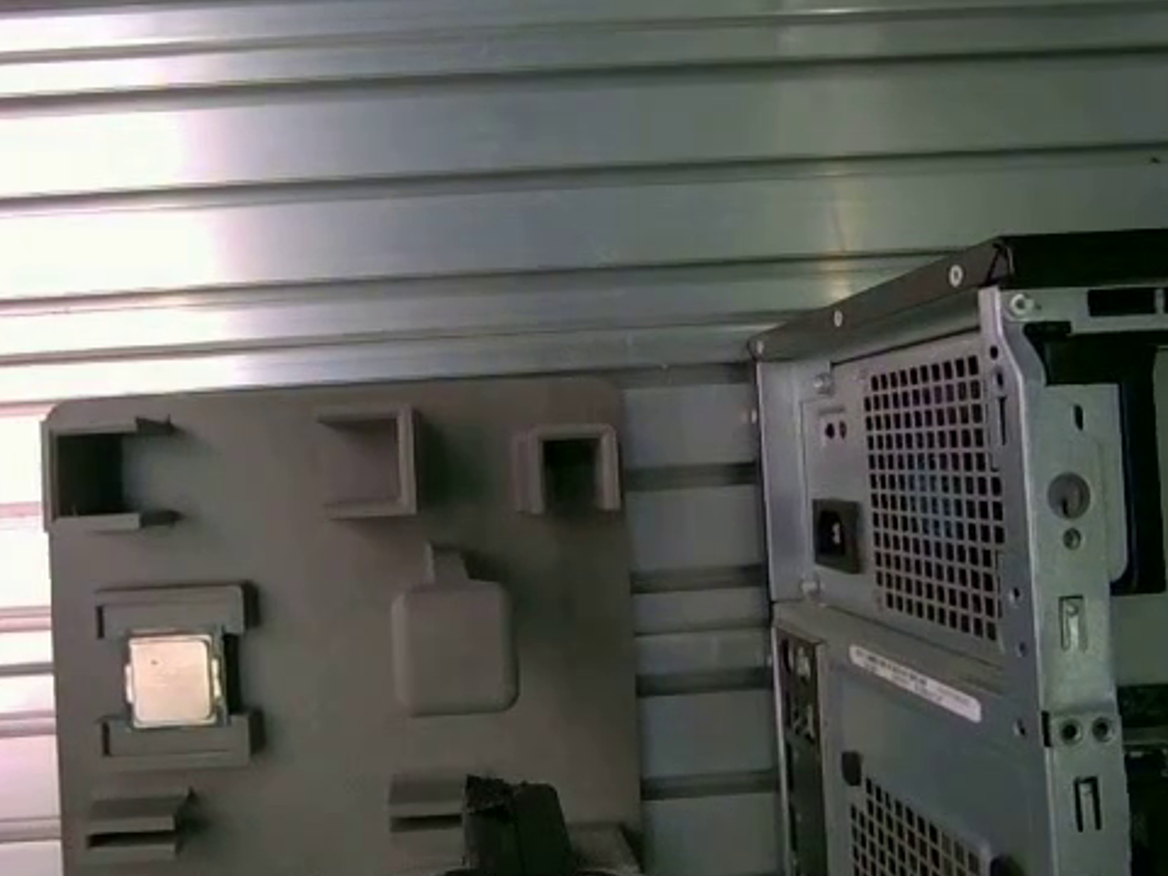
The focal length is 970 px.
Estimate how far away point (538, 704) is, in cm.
36.5
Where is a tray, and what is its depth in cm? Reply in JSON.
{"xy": [337, 643], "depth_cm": 36.3}
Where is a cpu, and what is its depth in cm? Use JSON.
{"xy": [173, 682], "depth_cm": 34.8}
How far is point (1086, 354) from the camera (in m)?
0.207
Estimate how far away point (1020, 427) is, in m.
0.203
